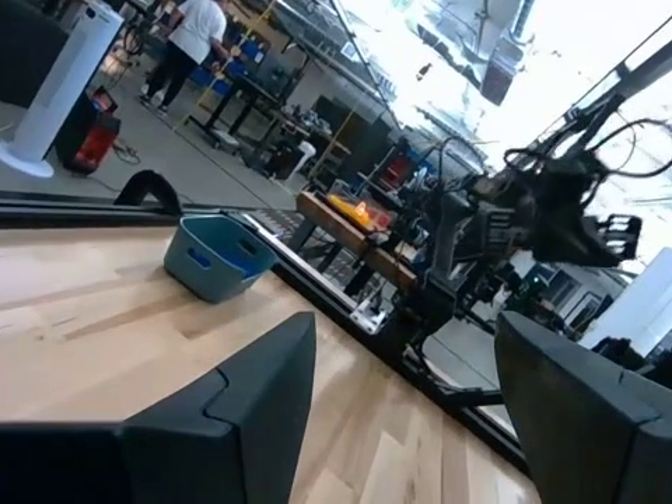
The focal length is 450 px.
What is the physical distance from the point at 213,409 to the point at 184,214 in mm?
671

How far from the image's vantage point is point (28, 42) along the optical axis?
9.111 ft

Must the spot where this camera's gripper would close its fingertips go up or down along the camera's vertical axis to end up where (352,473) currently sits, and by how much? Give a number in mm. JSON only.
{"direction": "down", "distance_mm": 195}

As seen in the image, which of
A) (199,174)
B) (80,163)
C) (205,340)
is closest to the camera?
(205,340)

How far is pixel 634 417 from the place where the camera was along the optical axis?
0.058 meters

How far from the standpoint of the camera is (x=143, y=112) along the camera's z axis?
4.920 m

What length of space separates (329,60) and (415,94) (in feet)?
3.451

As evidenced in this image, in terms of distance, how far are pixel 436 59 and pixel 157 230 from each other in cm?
490.1

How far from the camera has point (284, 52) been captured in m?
5.234

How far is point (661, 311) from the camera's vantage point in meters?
3.562

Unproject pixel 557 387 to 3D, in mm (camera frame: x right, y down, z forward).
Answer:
(38, 23, 75)

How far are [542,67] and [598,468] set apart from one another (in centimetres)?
516.3

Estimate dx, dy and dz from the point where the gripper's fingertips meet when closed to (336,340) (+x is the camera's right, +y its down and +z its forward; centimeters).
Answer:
(-1.6, 11.7, 59.1)

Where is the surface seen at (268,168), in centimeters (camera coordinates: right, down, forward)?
(-78.9, -97.9, 541.7)

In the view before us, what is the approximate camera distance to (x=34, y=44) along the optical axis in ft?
9.193

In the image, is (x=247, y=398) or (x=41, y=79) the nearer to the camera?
(x=247, y=398)

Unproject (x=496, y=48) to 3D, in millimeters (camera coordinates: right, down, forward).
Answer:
(1636, -2078, 4516)

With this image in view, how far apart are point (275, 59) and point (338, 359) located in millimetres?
5221

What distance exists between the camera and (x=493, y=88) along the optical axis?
4708 mm

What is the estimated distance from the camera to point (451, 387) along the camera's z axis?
29.30 inches

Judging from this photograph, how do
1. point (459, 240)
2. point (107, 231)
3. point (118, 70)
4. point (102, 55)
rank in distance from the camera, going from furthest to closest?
point (118, 70) > point (102, 55) > point (459, 240) > point (107, 231)

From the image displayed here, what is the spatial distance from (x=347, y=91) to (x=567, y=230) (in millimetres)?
4937

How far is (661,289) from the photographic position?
3.611 metres

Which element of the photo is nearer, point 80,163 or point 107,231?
point 107,231

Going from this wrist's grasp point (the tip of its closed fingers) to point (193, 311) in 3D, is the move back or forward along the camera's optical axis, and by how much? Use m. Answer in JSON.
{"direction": "forward", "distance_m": 0.406}

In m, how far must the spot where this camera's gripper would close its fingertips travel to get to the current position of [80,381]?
0.311

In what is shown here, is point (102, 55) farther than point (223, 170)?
No
